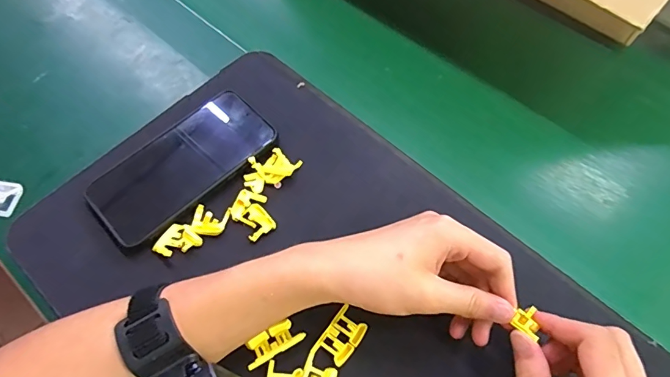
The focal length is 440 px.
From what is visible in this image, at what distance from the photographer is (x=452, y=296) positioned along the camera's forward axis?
28.8 cm

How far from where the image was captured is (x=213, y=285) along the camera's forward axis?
0.290m

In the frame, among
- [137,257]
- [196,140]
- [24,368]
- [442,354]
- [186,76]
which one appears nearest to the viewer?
[24,368]

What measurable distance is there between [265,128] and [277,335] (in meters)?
0.187

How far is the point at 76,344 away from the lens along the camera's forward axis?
0.886 ft

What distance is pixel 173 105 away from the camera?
44.0 centimetres

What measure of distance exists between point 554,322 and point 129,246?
32.3 centimetres

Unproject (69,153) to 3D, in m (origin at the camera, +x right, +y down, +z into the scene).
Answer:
(-0.251, -0.033, 0.413)

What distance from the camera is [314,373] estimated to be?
1.035 ft

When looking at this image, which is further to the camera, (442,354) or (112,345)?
(442,354)

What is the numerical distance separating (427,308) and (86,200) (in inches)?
11.80

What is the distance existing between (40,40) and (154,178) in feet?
0.824

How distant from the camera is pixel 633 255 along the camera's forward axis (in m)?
0.599

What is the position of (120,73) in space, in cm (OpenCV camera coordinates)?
(-22.8, -12.2, 46.3)

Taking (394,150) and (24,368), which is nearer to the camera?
(24,368)

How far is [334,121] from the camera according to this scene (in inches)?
17.00

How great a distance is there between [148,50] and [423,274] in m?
0.387

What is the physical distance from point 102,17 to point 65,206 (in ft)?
0.831

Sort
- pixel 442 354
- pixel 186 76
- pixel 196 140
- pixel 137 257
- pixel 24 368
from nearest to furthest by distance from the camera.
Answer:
pixel 24 368 < pixel 442 354 < pixel 137 257 < pixel 196 140 < pixel 186 76

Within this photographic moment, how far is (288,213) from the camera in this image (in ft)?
1.242

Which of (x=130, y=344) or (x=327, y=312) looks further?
(x=327, y=312)

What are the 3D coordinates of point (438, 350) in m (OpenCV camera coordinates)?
(0.078, 0.122, 0.330)

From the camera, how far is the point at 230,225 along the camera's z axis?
0.374 meters
